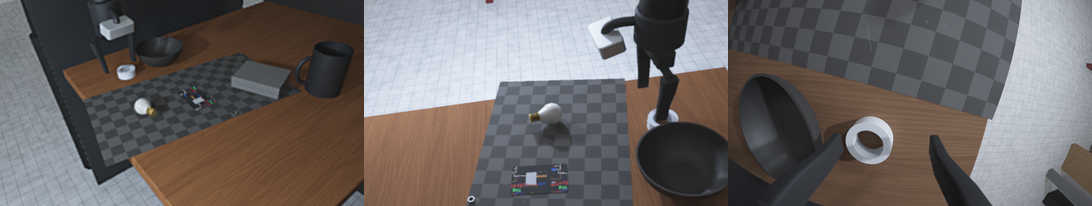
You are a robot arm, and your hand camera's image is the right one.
(1) Approach-axis distance from fingertips to the bowl at (777,123), please. Roughly is fine.
Solution: about 36 millimeters
(2) Which way is the bowl at (777,123) from the fingertips, left or right, and how far? Roughly is fine.
Solution: 159 millimeters left
